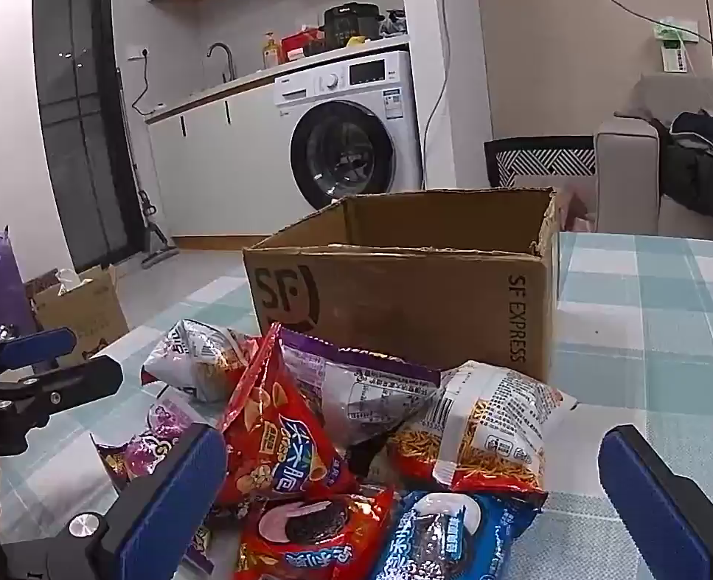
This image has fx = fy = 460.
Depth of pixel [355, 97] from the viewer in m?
Approximately 1.93 m

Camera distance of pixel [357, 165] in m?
Approximately 2.10 m

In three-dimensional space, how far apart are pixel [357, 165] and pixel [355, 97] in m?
Approximately 0.33 m

